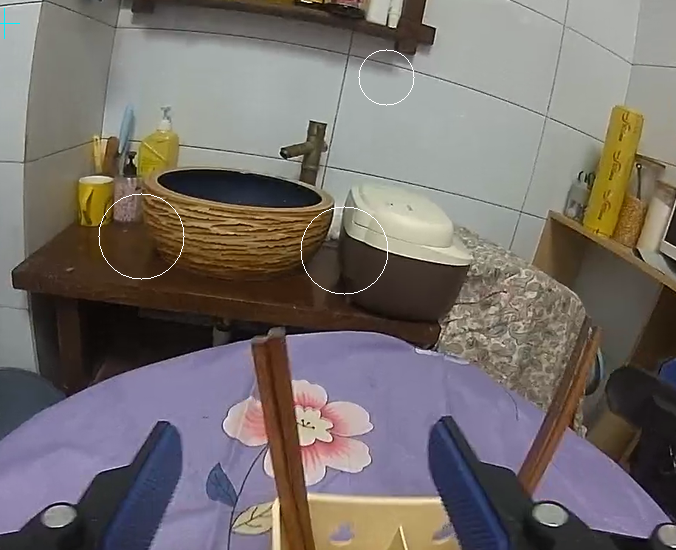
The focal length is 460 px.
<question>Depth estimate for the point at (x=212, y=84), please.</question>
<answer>~1.019 m</answer>
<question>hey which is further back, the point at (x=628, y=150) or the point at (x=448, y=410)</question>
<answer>the point at (x=628, y=150)</answer>
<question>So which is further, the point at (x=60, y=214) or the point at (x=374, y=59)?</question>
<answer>the point at (x=374, y=59)</answer>
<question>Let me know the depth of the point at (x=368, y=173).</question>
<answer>~1.165 m</answer>
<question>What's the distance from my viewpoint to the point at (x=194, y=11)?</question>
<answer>~0.940 m</answer>
